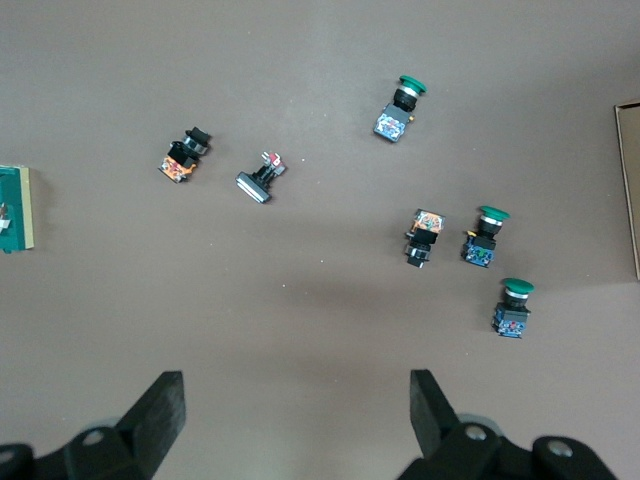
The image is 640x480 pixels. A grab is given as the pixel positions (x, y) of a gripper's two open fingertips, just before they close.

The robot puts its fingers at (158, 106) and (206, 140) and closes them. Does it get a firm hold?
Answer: No

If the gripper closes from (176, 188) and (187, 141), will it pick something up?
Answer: No

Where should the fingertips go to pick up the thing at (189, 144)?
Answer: [[171, 140], [205, 167]]

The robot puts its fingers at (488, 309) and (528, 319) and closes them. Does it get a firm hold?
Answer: Yes

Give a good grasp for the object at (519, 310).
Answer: [[486, 306], [534, 314]]

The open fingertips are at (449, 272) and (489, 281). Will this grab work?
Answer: No

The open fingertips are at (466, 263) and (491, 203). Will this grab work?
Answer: Yes

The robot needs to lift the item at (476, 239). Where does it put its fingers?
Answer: [[460, 227], [499, 241]]

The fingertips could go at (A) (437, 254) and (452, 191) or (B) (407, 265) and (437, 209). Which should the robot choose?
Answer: B

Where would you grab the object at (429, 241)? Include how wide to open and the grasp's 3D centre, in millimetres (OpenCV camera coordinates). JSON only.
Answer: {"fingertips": [[400, 229], [438, 244]], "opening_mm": 56, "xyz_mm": [134, -6, 537]}

